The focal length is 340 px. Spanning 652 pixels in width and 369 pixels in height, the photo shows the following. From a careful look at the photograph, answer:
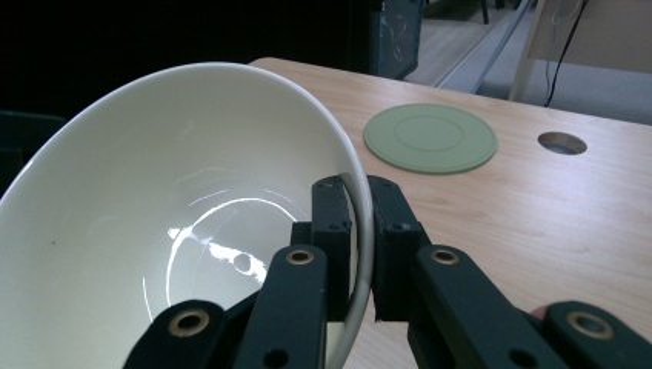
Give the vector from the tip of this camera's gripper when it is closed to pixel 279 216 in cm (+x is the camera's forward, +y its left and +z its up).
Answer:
(5.1, 3.1, -0.9)

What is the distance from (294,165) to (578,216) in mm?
295

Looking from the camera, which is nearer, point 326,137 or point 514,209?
point 326,137

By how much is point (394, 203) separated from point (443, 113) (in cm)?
40.9

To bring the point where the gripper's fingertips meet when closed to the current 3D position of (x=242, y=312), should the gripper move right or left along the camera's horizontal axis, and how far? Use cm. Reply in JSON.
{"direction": "left", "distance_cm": 2.4}

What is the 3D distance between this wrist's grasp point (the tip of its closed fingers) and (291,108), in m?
0.04

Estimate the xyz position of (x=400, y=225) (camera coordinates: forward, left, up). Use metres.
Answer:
(0.075, -0.017, -0.009)

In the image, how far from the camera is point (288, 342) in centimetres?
4.9

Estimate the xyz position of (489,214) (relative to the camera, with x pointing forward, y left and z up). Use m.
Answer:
(0.313, -0.154, -0.028)

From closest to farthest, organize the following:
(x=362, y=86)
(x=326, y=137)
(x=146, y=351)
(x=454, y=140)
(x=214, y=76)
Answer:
(x=146, y=351) < (x=326, y=137) < (x=214, y=76) < (x=454, y=140) < (x=362, y=86)

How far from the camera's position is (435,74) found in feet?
6.99

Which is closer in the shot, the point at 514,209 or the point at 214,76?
the point at 214,76

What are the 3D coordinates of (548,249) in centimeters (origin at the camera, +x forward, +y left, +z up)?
(27.8, -18.7, -5.5)

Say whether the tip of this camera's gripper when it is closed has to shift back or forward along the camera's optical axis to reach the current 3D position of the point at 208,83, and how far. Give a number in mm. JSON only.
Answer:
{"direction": "forward", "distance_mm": 26}

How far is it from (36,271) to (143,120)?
68 millimetres

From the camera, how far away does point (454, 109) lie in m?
0.46

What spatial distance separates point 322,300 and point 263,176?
111 millimetres

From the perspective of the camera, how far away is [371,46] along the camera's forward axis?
5.105ft

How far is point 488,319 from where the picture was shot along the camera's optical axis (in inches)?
2.09

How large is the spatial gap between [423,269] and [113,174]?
0.461 ft

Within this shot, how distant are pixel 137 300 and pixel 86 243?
3.3 cm

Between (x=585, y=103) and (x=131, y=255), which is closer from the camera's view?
(x=131, y=255)

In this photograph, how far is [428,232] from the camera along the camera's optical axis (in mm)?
303

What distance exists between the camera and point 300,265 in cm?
6.5

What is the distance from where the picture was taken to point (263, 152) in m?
0.15

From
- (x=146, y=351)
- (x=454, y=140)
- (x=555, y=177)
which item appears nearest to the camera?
(x=146, y=351)

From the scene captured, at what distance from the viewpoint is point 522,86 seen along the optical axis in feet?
5.05
